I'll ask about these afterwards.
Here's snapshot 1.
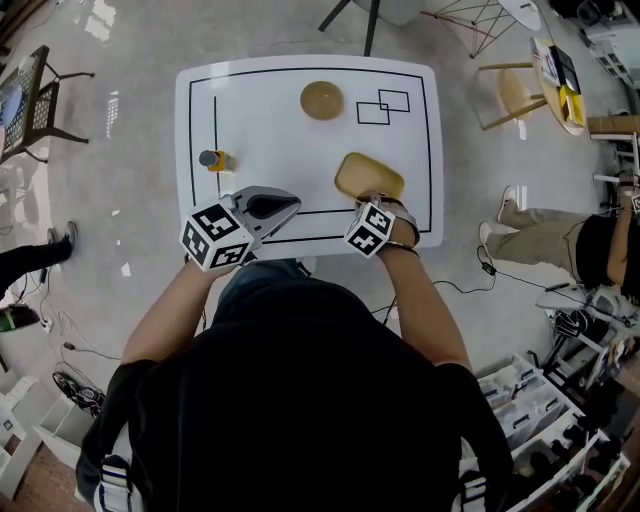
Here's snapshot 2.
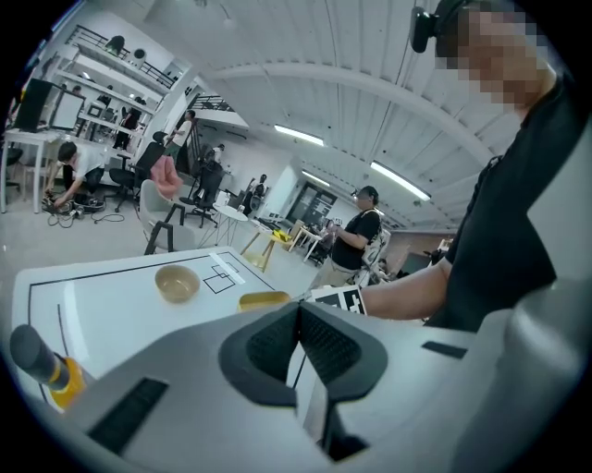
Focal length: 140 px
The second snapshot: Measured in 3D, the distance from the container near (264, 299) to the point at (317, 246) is 12 ft.
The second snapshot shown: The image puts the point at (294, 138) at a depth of 11 ft.
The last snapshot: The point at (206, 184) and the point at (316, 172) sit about 13 ft from each other.
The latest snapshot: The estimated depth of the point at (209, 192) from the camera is 7 ft.
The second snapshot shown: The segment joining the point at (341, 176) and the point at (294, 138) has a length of 7 ft.
